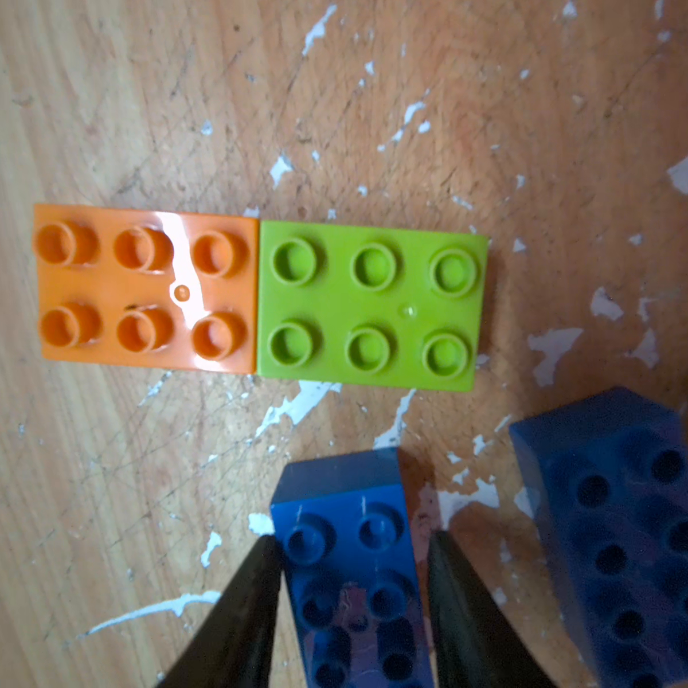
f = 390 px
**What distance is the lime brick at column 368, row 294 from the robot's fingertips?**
6.0 cm

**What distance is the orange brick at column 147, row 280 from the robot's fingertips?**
7.9 cm

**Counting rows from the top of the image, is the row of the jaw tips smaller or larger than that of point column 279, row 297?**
larger

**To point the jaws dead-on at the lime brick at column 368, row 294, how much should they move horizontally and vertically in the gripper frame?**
right 0.2 cm, then up 5.8 cm

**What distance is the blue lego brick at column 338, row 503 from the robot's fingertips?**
1.8 cm

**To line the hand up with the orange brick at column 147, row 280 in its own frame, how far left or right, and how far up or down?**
left 4.7 cm, then up 6.0 cm

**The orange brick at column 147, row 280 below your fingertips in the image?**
no

